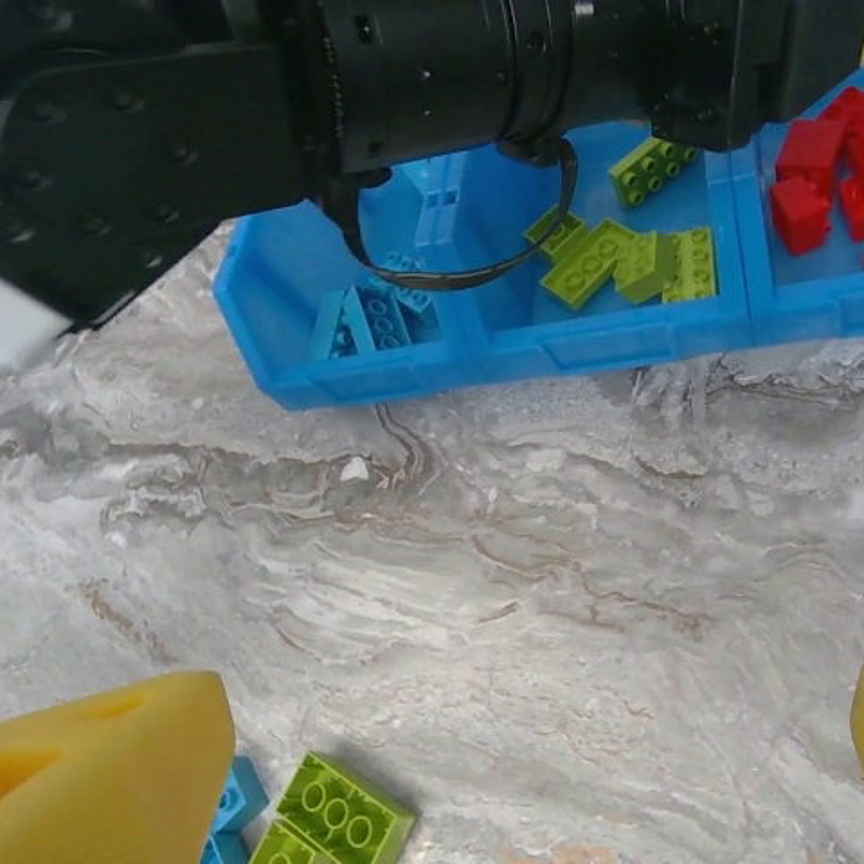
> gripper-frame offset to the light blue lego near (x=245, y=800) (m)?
Move 0.150 meters to the left, 0.255 meters down and 0.177 meters forward.
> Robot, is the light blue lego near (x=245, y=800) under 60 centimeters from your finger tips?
Yes
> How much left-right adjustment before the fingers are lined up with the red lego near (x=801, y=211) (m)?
That's 0.151 meters to the right.
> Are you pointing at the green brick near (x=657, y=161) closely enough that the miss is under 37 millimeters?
No
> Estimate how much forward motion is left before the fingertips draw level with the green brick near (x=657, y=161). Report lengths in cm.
Looks like 42.8 centimeters.
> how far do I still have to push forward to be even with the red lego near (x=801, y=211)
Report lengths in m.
About 0.339 meters along the axis.
